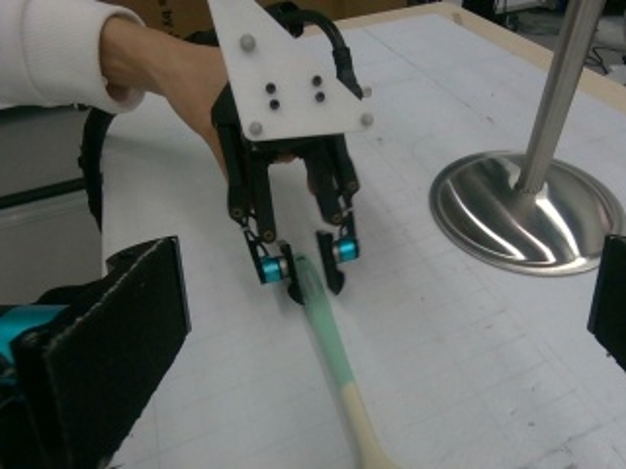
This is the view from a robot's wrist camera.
Range to the spot at pixel [222, 198] (cm)?
Roughly 37.2 centimeters

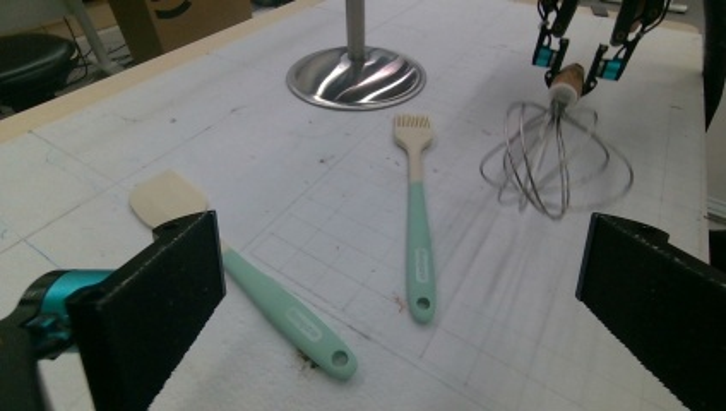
Range to the spot at pixel [399, 166] (cm)?
Roughly 29.1 centimeters

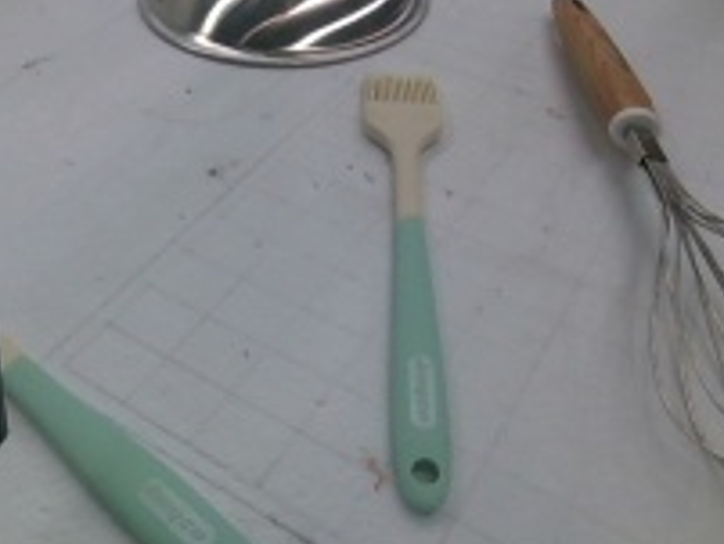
Range to the spot at pixel [99, 171] (cm)?
Roughly 29.2 centimeters

